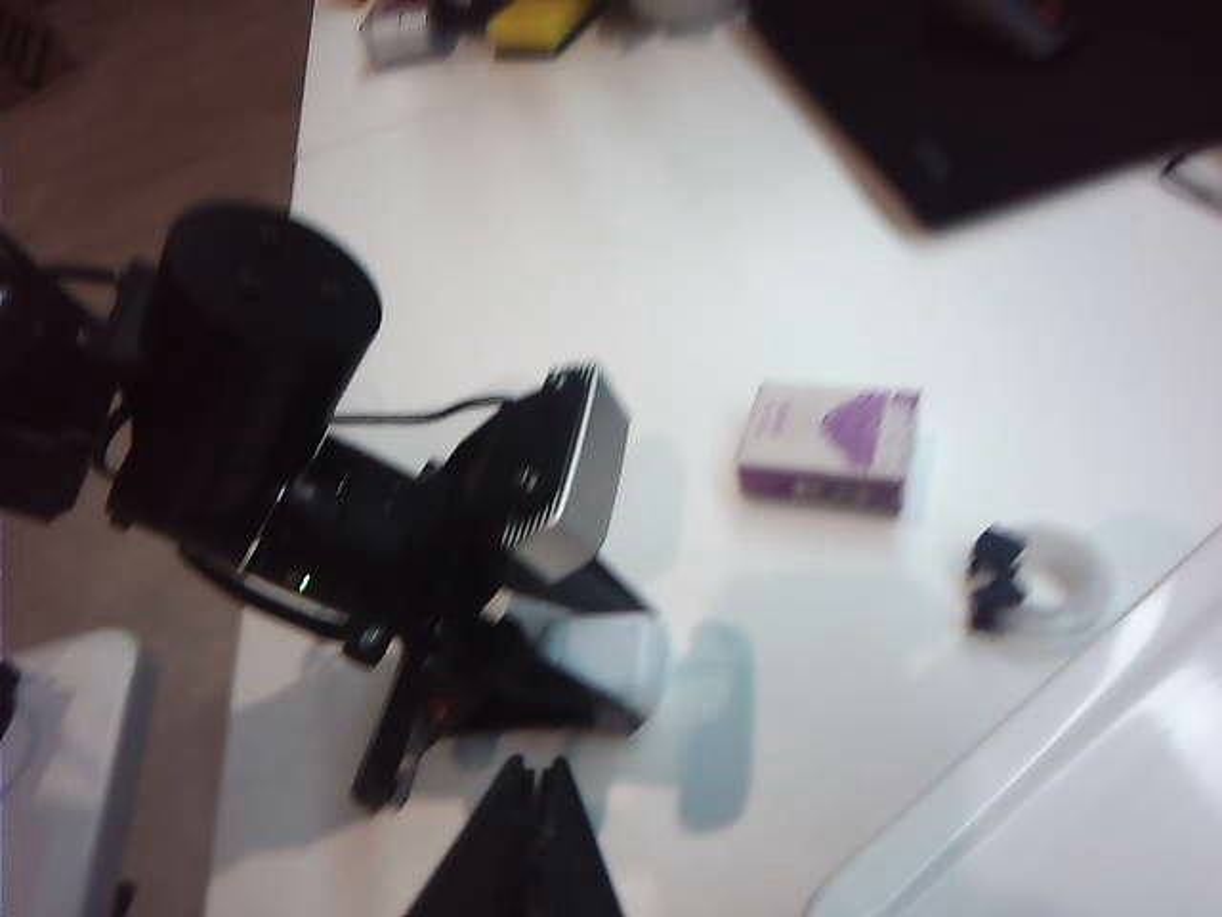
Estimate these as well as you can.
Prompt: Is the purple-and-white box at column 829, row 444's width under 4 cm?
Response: Nope.

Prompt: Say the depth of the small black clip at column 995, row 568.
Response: Around 34.5 cm.

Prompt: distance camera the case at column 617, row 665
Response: Around 35.2 cm.

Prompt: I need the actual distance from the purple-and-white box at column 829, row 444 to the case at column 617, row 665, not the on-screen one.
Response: Around 13.6 cm.

